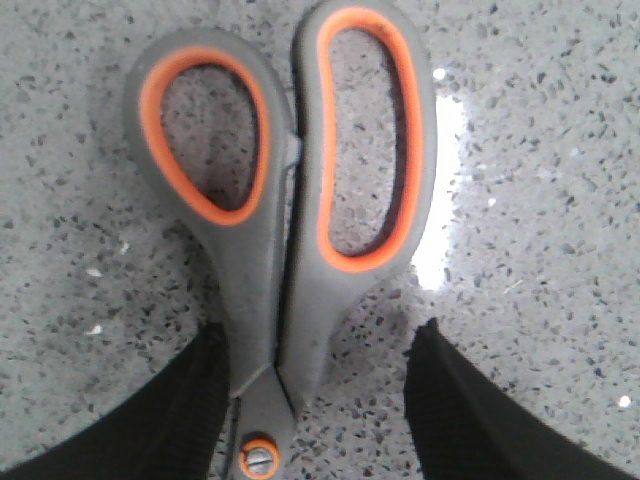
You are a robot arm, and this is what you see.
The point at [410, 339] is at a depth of 0.139 m.
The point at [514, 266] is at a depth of 0.137 m.
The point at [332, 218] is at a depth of 0.136 m.
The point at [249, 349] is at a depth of 0.129 m.
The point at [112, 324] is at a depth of 0.136 m.
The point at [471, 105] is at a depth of 0.133 m.
